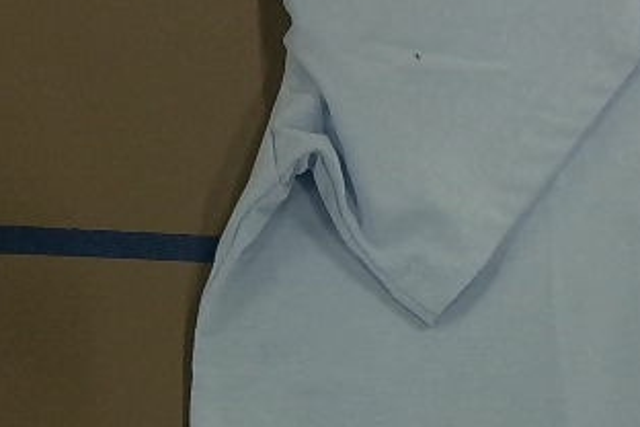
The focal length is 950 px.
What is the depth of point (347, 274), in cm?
35.1
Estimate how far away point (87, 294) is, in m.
0.329
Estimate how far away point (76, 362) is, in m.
0.323
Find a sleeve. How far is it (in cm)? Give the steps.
Pixel: (462, 35)
Edges: (291, 25), (636, 61)
Apparent size = √((636 − 291)² + (61 − 25)²) = 347 px
Actual size ≈ 14.5 cm
Distance from the camera = focal length × actual size ÷ apparent size = 950 × 14.5 ÷ 347 = 39.7 cm
